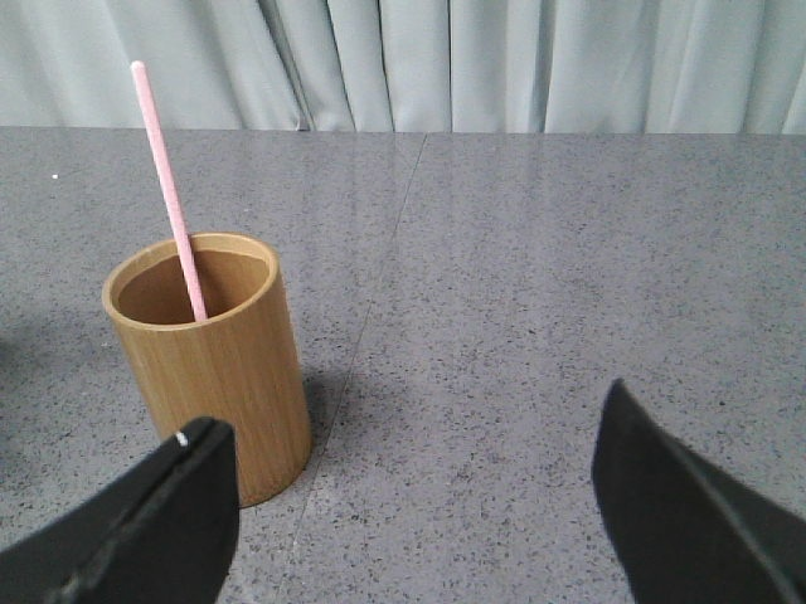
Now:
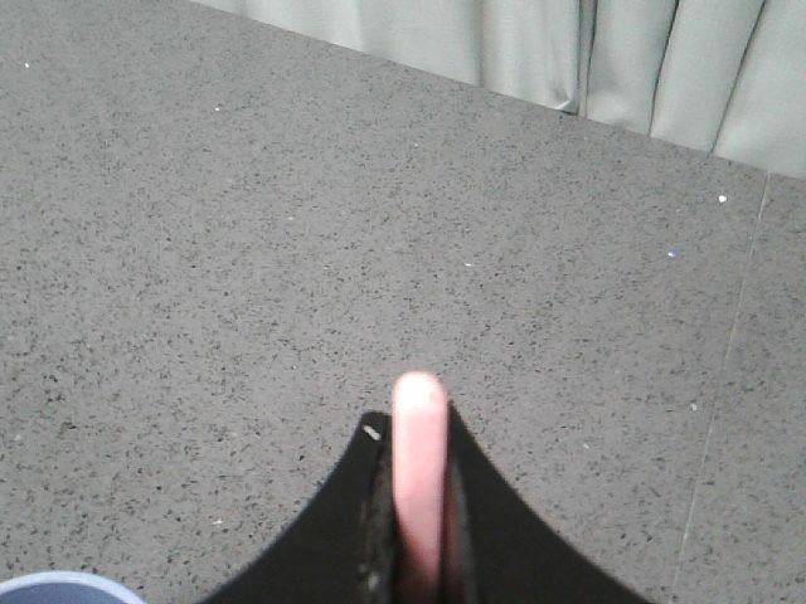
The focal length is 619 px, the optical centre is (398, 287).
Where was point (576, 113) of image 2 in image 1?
[308, 130]
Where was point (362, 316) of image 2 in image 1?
hidden
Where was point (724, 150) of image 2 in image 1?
[399, 127]
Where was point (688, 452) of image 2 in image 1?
[379, 252]
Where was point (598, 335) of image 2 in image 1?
[328, 221]
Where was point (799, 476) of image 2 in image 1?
[438, 246]
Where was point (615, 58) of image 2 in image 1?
[315, 87]
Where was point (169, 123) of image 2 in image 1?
[20, 190]
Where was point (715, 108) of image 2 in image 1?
[382, 102]
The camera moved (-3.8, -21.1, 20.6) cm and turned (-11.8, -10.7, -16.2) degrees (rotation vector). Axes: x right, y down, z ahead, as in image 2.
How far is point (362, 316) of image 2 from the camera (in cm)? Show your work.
Same point in image 1: hidden, so can't triangulate
Depth: about 36.3 cm
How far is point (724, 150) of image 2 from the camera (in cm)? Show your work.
Same point in image 1: (399, 127)
Lens distortion: small
With the camera's turn undone = (399, 127) rotated by (11.8, 10.7, 16.2) degrees = (589, 1)
Parallax in y = 1 - 150 = -149 px
Pixels from centre = 1 - 287 = -286 px
Depth = (focal length * move down - pixels from centre * move ahead) / parallax = (619 * (-21.1) - (-286) * 20.6) / (-149) = (-13060.9 - (-5891.6)) / (-149) = -7169.3 / (-149) = 48.1 cm
